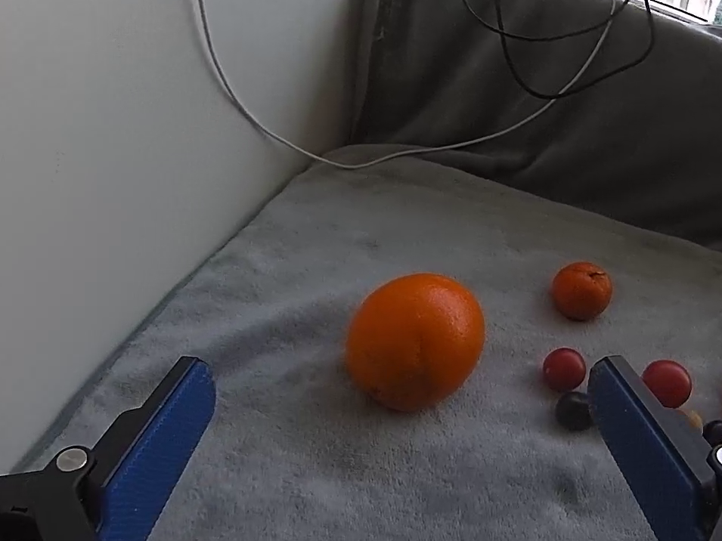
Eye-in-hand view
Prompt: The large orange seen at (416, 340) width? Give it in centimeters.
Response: 6.2cm

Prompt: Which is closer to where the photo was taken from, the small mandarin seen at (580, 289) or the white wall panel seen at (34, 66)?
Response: the white wall panel

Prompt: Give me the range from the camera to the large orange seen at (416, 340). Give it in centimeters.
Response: 20.2cm

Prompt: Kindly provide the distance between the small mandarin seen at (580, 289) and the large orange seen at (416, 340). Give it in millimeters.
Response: 138mm

